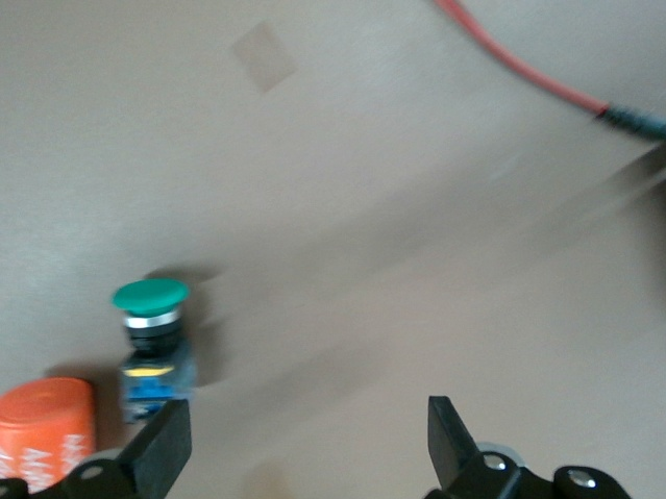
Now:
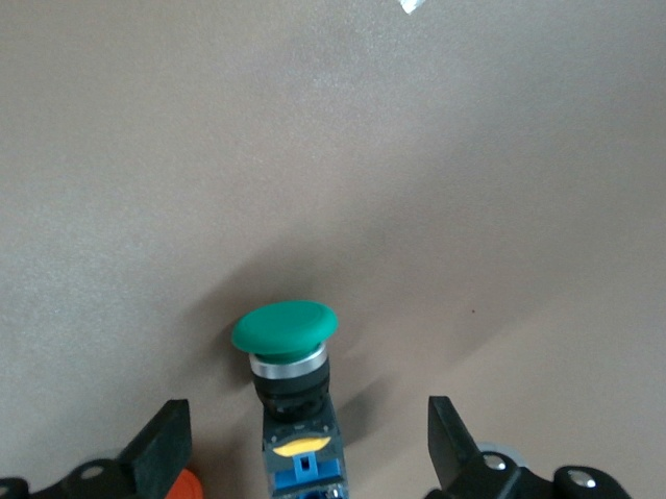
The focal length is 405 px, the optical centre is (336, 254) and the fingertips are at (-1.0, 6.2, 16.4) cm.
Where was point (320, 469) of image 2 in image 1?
[162, 390]
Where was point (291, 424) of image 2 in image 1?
[148, 357]
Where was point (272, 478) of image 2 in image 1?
[127, 391]
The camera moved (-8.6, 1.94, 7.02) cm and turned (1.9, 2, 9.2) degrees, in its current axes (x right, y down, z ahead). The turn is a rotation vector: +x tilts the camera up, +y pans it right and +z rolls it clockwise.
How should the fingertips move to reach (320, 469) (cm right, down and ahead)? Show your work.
Same point in image 1: (162, 390)
Lens distortion: small
Without the rotation = (162, 390) rotated by (-1.9, -2, -9.2) degrees = (169, 435)
Disparity in x = 169 − 320 = -151 px
Pixels from centre = 169 − 336 = -167 px
Depth = (focal length × move right − pixels from centre × move ahead) / disparity = (405 × (-8.6) − (-167) × 7.02) / (-151) = (-3483 − (-1172.34)) / (-151) = -2310.66 / (-151) = 15.3 cm
Right of the camera = (x − centre x) × depth / focal length = (320 − 336) × 15.3 / 405 = -0.6 cm
Down from the camera = (y − centre y) × depth / focal length = (469 − 254) × 15.3 / 405 = 8.1 cm
Offset = (right, down, depth) − fingertips = (-0.6, 8.1, 15.3) − (-1.0, 6.2, 16.4) = (0.4, 1.9, -1.1) cm
Between the fingers? no
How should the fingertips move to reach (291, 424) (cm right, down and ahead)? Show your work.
Same point in image 1: (148, 357)
Lens distortion: small
Without the rotation = (148, 357) rotated by (-1.9, -2, -9.2) degrees = (149, 404)
Disparity in x = 149 − 291 = -142 px
Pixels from centre = 149 − 336 = -187 px
Depth = (focal length × move right − pixels from centre × move ahead) / disparity = (405 × (-8.6) − (-187) × 7.02) / (-142) = (-3483 − (-1312.74)) / (-142) = -2170.26 / (-142) = 15.3 cm
Right of the camera = (x − centre x) × depth / focal length = (291 − 336) × 15.3 / 405 = -1.7 cm
Down from the camera = (y − centre y) × depth / focal length = (424 − 254) × 15.3 / 405 = 6.4 cm
Offset = (right, down, depth) − fingertips = (-1.7, 6.4, 15.3) − (-1.0, 6.2, 16.4) = (-0.7, 0.2, -1.1) cm
Between the fingers? yes
